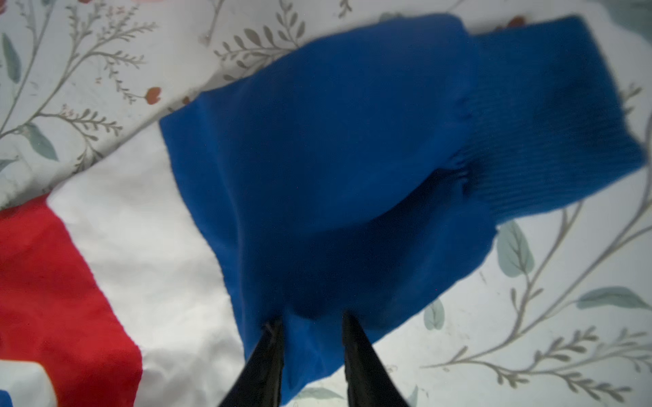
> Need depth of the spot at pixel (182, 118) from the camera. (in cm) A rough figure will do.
Roughly 12 cm.
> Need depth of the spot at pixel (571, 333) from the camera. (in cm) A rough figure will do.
Roughly 11 cm.
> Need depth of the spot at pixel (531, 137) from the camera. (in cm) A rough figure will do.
Roughly 9 cm.
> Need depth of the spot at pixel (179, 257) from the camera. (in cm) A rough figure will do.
Roughly 13 cm.
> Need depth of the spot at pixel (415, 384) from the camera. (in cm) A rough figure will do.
Roughly 12 cm.
